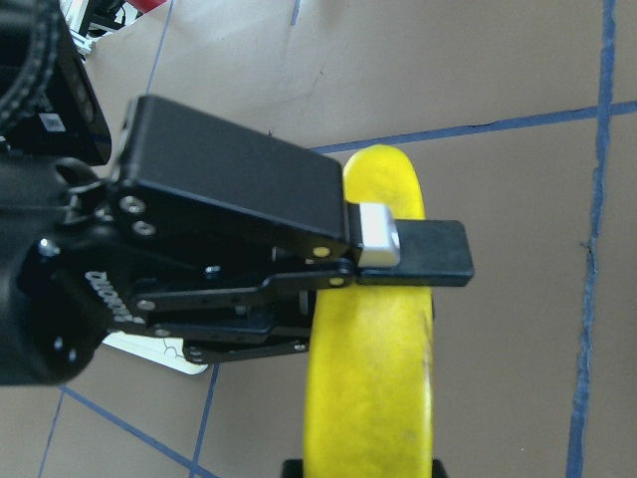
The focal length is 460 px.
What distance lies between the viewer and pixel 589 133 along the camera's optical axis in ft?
1.194

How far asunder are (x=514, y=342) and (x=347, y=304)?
0.271 meters

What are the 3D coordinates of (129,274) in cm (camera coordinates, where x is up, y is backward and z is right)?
(-1.1, -13.5, -5.6)

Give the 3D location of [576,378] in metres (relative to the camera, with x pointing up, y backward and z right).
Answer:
(-0.100, -0.326, 0.182)

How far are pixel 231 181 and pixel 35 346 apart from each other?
0.071m

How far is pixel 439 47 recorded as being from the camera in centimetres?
48.3

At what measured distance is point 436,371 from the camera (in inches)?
15.41

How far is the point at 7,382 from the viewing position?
13.2 centimetres

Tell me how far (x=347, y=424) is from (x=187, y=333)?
0.067 meters

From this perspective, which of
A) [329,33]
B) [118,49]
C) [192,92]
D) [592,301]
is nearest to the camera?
[592,301]

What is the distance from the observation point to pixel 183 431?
57.7 cm

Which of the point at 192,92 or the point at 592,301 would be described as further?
the point at 192,92

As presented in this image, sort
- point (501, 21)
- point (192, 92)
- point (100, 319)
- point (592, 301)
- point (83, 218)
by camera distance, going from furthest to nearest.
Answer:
point (192, 92) > point (501, 21) > point (592, 301) > point (100, 319) > point (83, 218)

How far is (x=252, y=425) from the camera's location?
50.8 centimetres

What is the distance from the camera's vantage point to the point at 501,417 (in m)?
0.350

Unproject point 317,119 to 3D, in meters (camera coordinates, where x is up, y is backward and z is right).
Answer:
(0.148, -0.575, -0.003)

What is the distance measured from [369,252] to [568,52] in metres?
0.368

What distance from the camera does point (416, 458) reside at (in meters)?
0.119

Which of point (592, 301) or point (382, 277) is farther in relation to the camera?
point (592, 301)

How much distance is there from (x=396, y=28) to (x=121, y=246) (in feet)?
1.618

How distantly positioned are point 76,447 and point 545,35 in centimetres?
84.4

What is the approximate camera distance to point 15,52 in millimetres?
148

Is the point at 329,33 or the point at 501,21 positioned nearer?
the point at 501,21
